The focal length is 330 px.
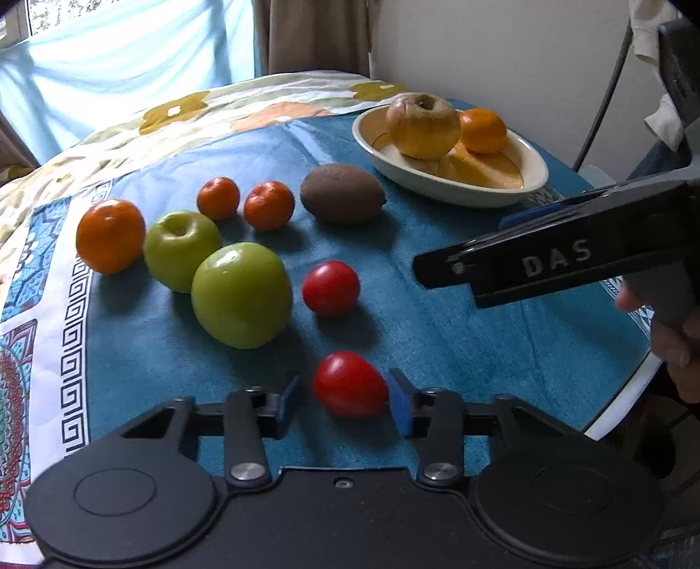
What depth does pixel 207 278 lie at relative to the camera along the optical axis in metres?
0.152

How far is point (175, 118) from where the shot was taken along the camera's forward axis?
86.7cm

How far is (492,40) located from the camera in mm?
691

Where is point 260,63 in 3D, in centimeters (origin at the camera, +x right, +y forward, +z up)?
(-39.5, 119.6, 113.2)

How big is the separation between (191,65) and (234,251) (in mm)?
1577

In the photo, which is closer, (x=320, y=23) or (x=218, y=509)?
(x=218, y=509)

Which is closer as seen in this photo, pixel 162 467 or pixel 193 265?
pixel 162 467

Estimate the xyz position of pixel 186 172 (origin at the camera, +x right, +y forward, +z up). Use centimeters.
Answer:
(-17.1, 30.4, 14.2)

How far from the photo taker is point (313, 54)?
3.933 feet

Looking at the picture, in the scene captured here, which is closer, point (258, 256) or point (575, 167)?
point (258, 256)

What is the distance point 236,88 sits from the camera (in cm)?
96.8

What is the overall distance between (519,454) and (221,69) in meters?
1.742

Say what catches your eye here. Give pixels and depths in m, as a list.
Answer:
- brown kiwi (343, 194): 0.224 m
- wall (504, 53): 0.688 m
- orange (482, 130): 0.293 m
- cream bowl (437, 181): 0.228 m
- blue cloth (437, 340): 0.185 m
- red tomato (350, 383): 0.135 m

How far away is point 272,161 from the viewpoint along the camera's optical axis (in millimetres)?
309

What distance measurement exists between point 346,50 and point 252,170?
142.8 centimetres

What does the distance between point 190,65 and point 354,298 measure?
5.269 feet

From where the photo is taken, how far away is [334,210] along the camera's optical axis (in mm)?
228

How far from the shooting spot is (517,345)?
7.17 inches
